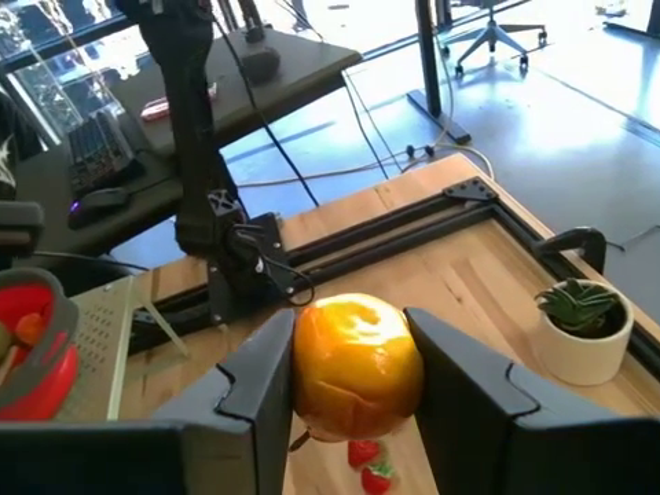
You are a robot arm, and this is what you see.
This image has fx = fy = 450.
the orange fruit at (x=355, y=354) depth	3.4 in
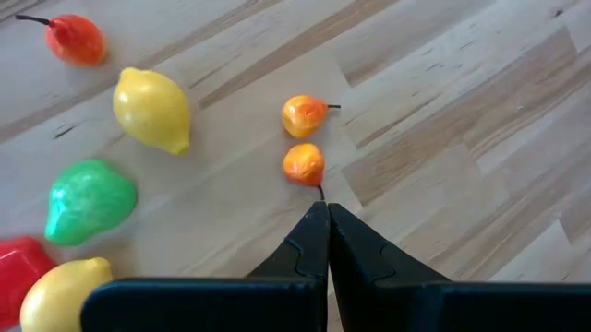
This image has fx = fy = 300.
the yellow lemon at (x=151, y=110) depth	7.1 in
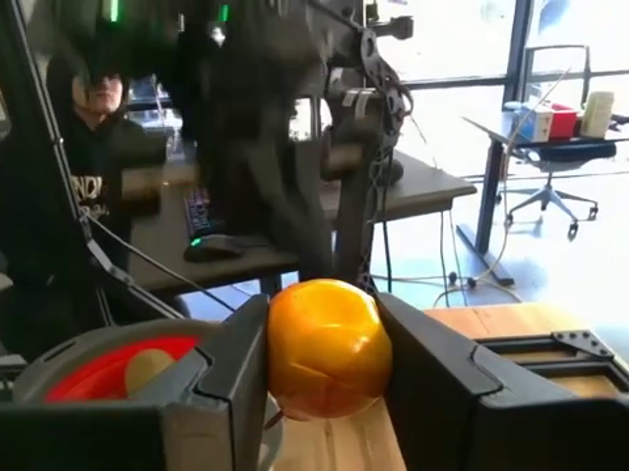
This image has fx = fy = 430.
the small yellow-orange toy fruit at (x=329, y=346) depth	3.3 in
